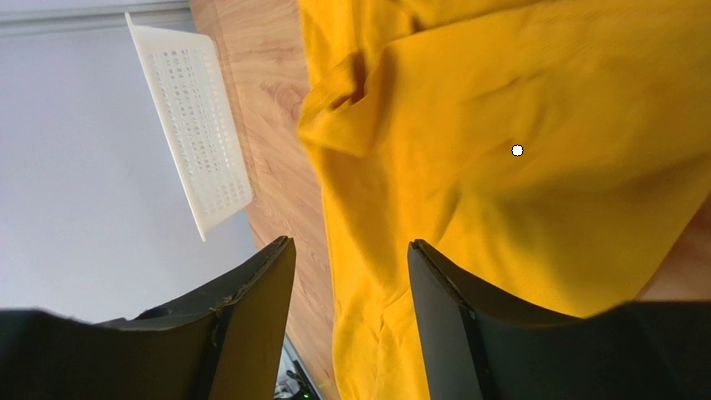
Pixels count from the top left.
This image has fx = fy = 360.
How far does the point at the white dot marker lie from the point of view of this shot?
6 inches
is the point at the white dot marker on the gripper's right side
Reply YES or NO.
YES
